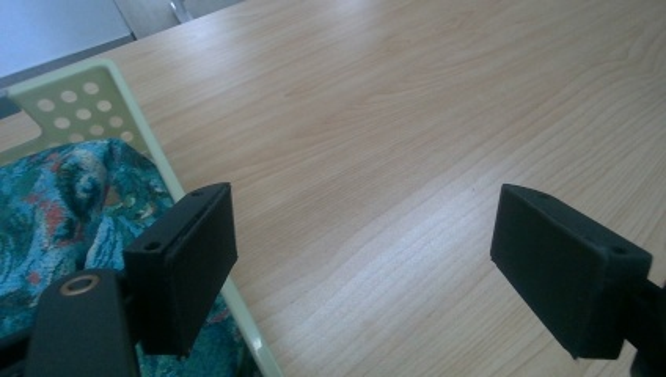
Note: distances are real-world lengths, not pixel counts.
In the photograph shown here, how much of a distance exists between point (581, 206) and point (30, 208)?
1.096 feet

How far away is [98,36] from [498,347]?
6.052 feet

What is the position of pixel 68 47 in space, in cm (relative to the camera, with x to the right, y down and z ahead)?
(-111.3, -59.3, 142.7)

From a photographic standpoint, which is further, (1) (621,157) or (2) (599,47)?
(2) (599,47)

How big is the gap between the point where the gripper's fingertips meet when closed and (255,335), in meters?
0.06

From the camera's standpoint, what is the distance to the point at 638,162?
256 mm

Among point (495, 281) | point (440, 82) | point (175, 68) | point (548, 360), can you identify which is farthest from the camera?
point (175, 68)

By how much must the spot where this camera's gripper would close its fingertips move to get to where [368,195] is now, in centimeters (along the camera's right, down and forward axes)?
(1.7, -0.1, 14.2)

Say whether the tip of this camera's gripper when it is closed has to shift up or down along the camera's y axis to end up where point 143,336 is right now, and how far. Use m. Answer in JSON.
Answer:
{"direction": "down", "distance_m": 0.023}

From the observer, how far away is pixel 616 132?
27.5 cm

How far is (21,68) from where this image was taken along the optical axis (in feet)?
4.52

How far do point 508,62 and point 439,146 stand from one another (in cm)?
14.2

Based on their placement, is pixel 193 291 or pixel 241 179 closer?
pixel 193 291

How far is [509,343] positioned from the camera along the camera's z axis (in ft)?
0.62

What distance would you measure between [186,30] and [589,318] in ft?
1.56

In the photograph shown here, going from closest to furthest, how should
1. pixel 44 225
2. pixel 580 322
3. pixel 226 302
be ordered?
pixel 580 322, pixel 226 302, pixel 44 225

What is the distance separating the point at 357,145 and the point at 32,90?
0.23 m

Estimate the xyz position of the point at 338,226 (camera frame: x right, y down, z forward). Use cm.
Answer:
(0.5, 2.8, 24.0)

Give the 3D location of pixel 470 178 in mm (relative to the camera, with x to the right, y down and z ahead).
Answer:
(106, -7, 258)

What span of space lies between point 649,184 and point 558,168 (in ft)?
0.20

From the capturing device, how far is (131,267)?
0.06 metres

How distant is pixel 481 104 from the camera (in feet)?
1.00

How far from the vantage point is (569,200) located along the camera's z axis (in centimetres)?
24.0

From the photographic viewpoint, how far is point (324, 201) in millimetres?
253

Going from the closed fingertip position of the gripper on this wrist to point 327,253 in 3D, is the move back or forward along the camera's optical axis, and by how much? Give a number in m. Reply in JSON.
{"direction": "forward", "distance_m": 0.116}

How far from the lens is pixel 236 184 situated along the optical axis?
0.879 feet

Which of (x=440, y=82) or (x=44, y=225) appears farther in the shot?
(x=440, y=82)
